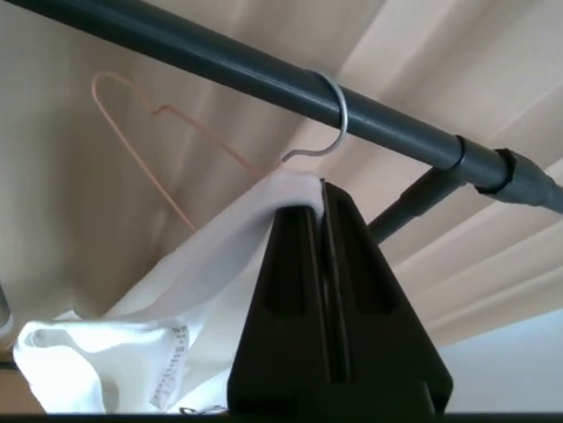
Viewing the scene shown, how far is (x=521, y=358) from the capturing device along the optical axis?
1.049 metres

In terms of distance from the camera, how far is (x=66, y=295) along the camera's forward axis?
96.2 centimetres

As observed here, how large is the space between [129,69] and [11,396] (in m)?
0.980

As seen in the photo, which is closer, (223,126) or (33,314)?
(223,126)

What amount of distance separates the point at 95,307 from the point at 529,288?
113.2cm

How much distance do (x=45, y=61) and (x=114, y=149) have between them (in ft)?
0.481

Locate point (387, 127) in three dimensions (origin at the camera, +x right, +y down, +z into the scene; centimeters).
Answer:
(5.9, -4.7, 20.9)

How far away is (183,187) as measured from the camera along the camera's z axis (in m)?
0.607

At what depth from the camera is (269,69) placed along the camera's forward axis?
0.606 ft

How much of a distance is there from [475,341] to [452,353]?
9.5 cm

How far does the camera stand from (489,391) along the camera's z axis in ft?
3.624

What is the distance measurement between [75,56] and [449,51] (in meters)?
0.411

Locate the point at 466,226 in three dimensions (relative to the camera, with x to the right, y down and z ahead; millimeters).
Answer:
(339, 27, 691)

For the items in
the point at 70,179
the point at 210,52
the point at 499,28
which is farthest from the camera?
the point at 70,179

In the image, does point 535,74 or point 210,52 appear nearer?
point 210,52

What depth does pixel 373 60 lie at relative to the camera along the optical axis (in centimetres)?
40.9

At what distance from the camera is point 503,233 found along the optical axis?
0.712 metres

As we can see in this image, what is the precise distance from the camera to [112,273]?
0.851 metres

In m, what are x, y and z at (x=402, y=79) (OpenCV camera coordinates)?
(0.142, -0.155, 0.441)

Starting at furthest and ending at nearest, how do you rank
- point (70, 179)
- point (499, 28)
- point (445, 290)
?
point (445, 290)
point (70, 179)
point (499, 28)

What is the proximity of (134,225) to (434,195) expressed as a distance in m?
0.576

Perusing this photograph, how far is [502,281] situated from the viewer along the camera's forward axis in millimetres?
904
